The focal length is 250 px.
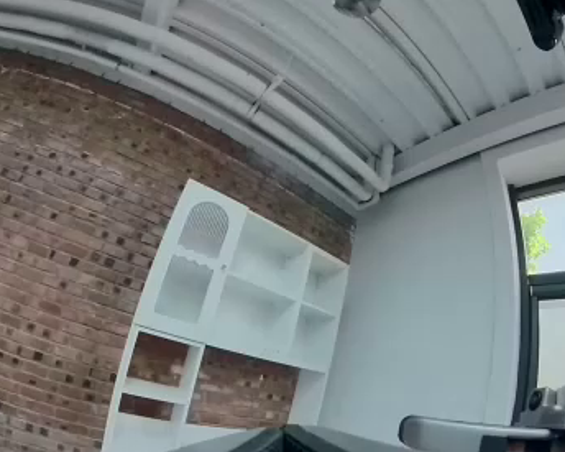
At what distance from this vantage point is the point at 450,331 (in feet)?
3.30

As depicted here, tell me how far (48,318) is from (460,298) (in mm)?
1965

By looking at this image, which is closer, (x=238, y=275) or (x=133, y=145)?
(x=238, y=275)

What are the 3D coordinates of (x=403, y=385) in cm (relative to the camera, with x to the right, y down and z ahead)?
(64.0, 78.0, 101.9)

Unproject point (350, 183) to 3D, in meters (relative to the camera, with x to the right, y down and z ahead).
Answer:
(0.442, -0.289, 1.650)

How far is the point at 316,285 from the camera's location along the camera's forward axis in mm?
1463

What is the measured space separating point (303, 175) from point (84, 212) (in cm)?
135.8

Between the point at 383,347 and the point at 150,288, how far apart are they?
1.24m

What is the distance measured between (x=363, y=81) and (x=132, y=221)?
60.19 inches

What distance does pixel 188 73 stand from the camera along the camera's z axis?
126.3cm

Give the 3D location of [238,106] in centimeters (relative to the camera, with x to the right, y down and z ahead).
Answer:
(-23.2, -67.2, 137.7)

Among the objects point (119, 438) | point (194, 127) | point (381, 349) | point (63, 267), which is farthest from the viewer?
point (194, 127)

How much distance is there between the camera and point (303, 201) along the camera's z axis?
1.78 m

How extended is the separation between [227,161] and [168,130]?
395 millimetres

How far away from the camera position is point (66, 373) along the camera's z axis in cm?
74.1

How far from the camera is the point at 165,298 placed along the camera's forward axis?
84.6 centimetres

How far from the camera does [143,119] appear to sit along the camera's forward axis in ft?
4.44

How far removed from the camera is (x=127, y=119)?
51.21 inches

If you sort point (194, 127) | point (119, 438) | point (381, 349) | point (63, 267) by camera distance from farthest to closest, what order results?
point (194, 127)
point (381, 349)
point (63, 267)
point (119, 438)

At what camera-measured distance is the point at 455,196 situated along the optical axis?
1.40 m

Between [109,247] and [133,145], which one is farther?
[133,145]

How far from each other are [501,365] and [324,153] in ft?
4.90

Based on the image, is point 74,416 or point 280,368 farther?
point 280,368
